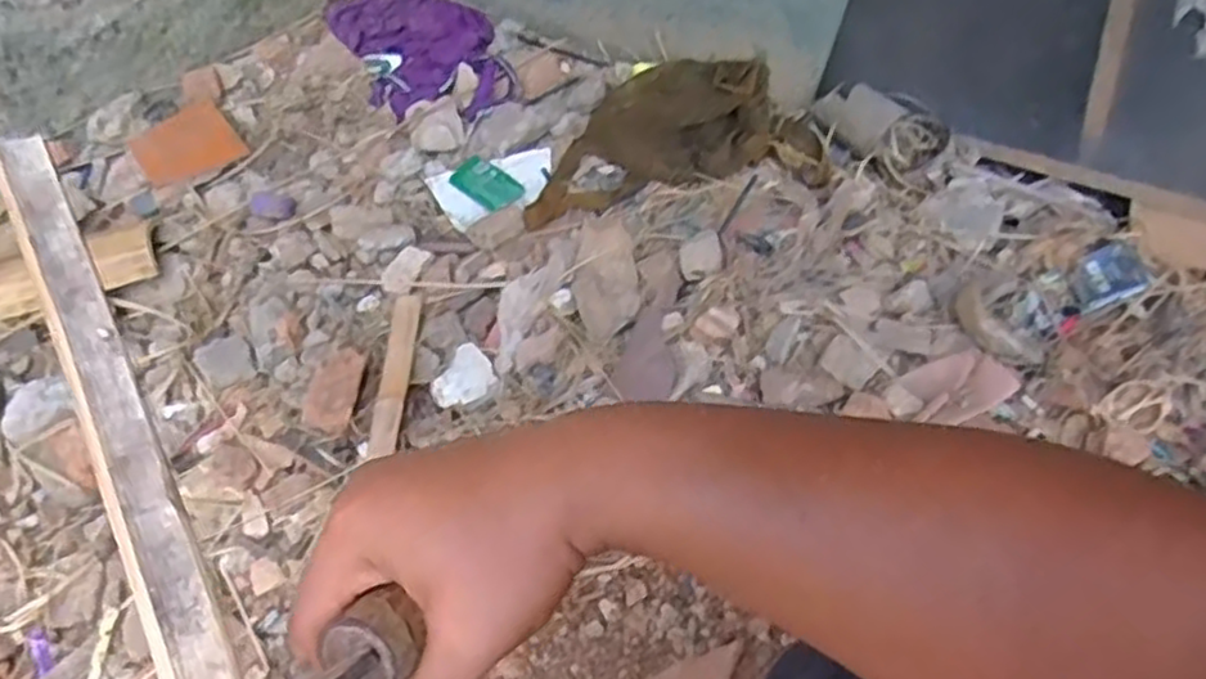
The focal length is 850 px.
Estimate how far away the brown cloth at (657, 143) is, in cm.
110.3
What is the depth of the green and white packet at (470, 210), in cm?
110.5
